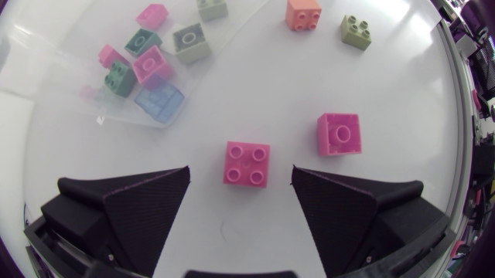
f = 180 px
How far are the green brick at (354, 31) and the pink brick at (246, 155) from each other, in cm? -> I'd say 17 centimeters.
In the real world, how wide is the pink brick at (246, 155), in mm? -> About 30 millimeters.
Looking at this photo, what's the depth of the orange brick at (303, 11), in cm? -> It's about 14 centimeters away.
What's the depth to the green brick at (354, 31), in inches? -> The green brick at (354, 31) sits about 5 inches away.
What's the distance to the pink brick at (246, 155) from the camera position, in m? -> 0.12 meters.
